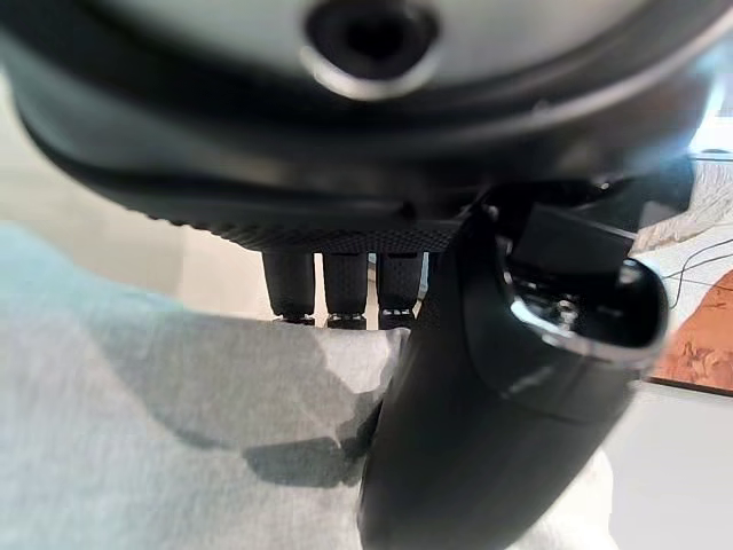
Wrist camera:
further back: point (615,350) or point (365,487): point (365,487)
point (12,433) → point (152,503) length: 4.3 cm
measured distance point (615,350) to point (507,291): 1.9 cm
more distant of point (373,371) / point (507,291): point (373,371)
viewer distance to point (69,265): 11.8 cm
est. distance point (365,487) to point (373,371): 3.6 cm
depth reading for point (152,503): 9.9 cm
